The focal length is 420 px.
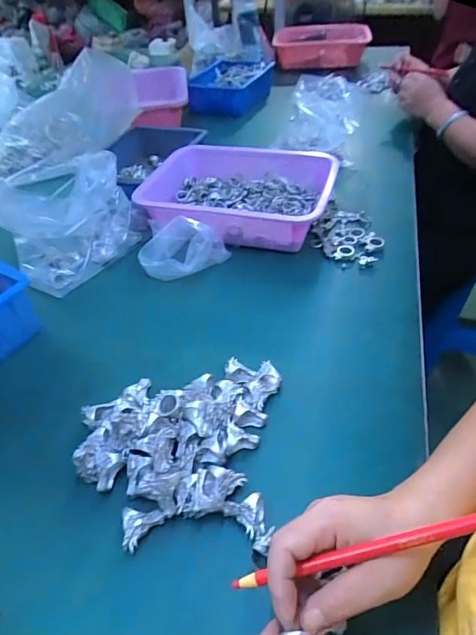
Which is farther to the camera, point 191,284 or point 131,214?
point 131,214

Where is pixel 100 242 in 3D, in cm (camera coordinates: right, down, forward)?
(-22.5, -12.2, 68.0)

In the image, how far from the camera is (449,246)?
0.84 m

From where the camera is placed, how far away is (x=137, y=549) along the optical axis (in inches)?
14.02

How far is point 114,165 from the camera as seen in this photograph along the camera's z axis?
0.67m

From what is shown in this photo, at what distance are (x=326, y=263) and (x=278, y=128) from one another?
50.7 cm

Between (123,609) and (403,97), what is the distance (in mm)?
907

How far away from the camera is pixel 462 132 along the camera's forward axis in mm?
770

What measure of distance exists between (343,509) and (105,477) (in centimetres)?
22.8

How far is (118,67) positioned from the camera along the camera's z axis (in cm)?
92.4

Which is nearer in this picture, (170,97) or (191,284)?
(191,284)

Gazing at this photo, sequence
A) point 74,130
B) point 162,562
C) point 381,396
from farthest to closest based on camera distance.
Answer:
point 74,130, point 381,396, point 162,562

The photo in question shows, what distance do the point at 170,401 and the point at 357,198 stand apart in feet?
1.64

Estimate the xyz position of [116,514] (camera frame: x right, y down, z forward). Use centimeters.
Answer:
(-11.1, 18.0, 38.1)

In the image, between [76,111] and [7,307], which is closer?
[7,307]

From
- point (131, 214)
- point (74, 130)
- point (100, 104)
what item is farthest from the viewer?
point (74, 130)

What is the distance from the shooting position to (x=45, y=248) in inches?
26.00

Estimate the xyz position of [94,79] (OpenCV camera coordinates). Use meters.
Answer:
(-0.286, -0.476, 0.833)

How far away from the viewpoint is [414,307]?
53.6 cm

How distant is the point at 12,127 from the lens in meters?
0.87

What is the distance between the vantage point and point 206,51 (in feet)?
3.52

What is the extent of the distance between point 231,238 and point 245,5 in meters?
0.60

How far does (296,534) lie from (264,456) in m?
0.16
